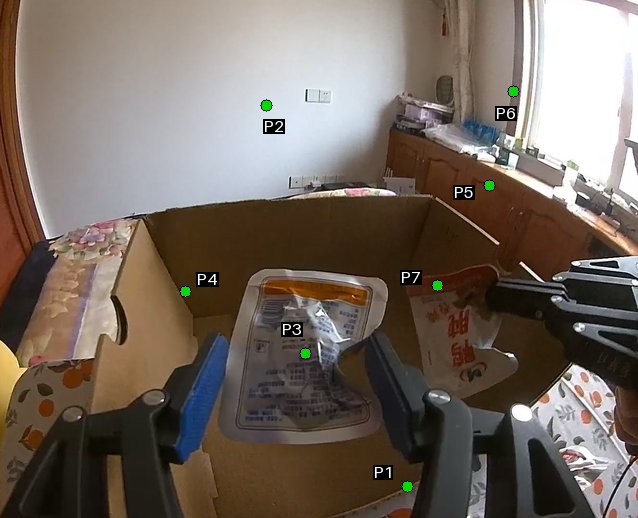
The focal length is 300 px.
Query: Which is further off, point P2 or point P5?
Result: point P2
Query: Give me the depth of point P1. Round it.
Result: 16 cm
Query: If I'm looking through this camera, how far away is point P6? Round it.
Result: 134 cm
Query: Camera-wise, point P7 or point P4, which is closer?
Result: point P7
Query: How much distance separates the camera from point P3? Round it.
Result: 11 cm
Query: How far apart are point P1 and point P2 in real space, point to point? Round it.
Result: 189 cm
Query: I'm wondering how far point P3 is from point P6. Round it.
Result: 206 cm
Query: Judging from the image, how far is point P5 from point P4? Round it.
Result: 156 cm
